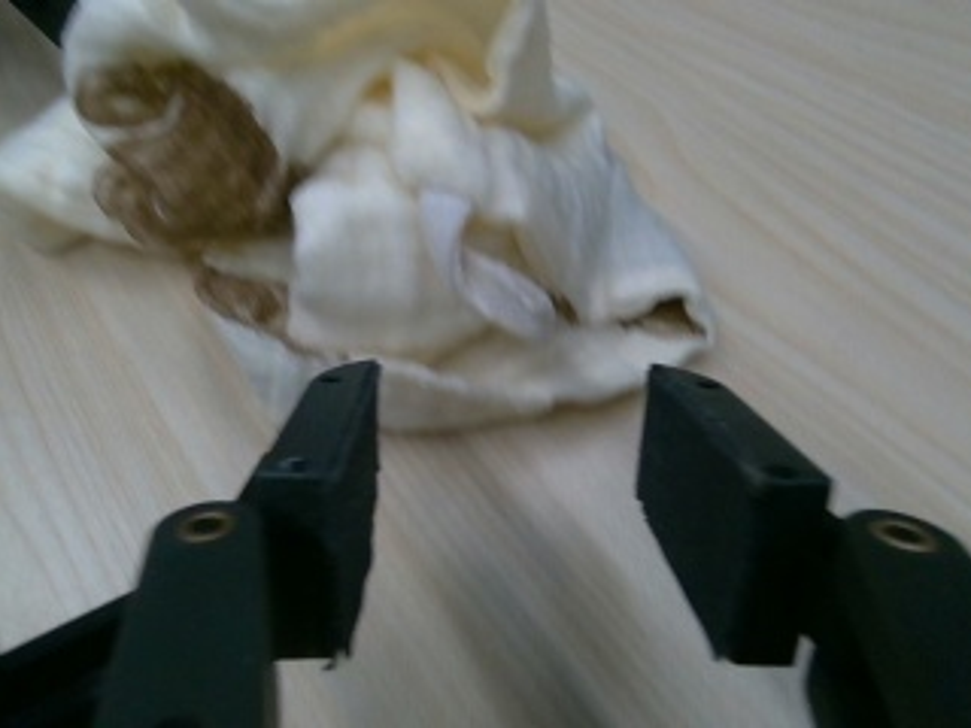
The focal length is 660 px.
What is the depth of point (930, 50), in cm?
19.9
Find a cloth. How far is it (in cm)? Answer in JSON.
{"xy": [411, 229], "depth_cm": 11.7}
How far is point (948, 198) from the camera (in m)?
0.17
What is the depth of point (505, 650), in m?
0.12
